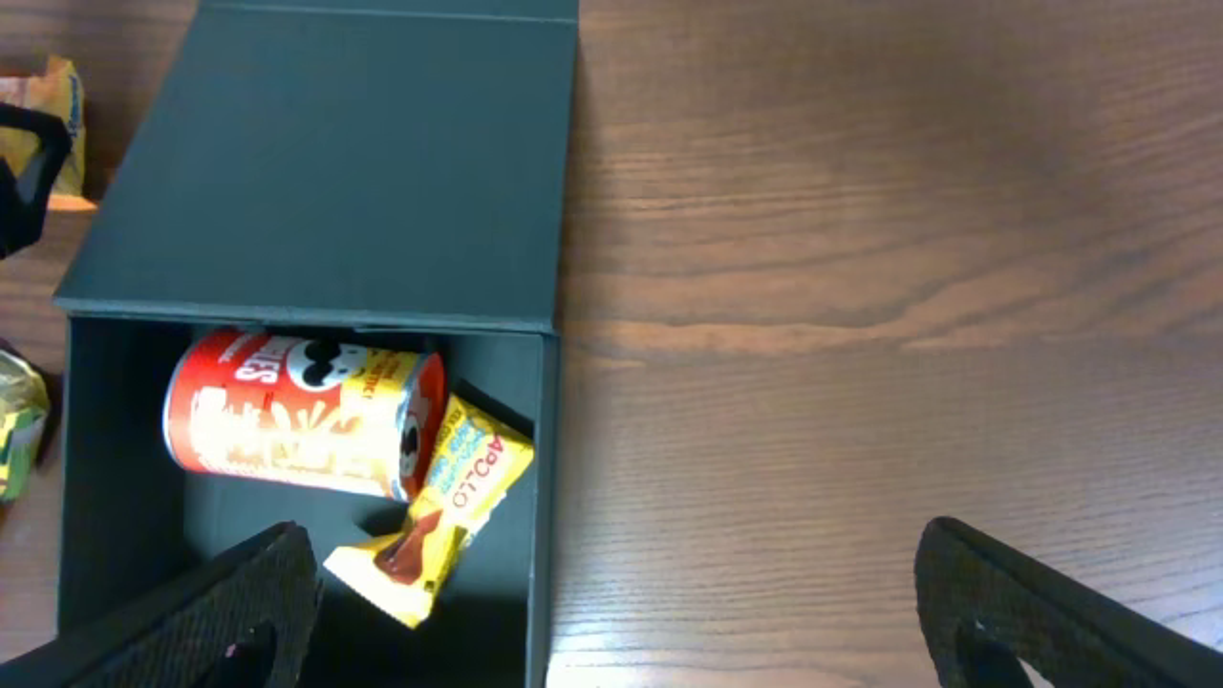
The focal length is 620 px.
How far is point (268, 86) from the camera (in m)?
0.304
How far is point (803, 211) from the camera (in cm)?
33.2
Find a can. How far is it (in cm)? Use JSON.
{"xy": [299, 411], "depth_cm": 25.9}
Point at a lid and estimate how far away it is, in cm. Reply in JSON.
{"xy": [337, 190], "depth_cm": 27.6}
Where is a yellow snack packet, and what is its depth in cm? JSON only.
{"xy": [392, 566], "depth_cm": 29.9}
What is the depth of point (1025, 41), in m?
0.334
